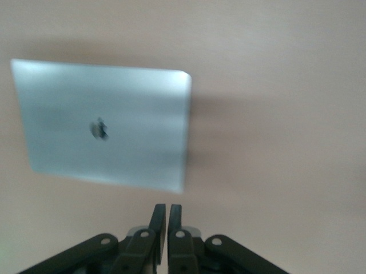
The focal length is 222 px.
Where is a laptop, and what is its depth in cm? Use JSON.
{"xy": [105, 131], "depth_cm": 39.0}
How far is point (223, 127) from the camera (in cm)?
36.8
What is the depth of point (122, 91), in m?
0.363
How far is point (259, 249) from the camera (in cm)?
43.4
